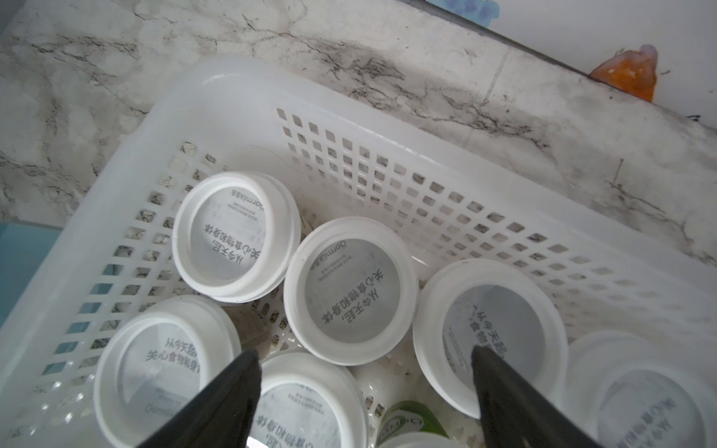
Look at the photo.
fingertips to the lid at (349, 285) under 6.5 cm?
Yes.
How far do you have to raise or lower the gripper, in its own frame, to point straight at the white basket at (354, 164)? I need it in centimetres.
You'd move 5.1 cm up.
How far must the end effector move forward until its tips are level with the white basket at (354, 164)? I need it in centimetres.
Estimated 8.1 cm.
